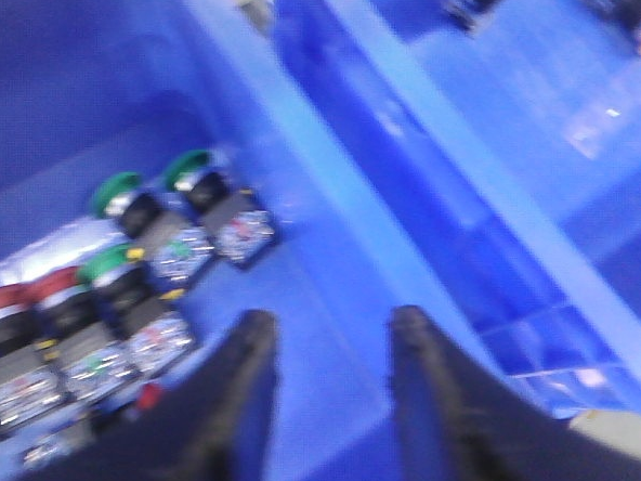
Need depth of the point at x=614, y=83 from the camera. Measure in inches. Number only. 17.7
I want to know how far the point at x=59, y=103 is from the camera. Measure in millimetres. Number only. 307
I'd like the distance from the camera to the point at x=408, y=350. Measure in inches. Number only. 3.7
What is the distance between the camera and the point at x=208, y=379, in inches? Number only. 3.2
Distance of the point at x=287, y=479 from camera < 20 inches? Yes.
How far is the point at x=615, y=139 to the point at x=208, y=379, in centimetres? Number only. 44.6
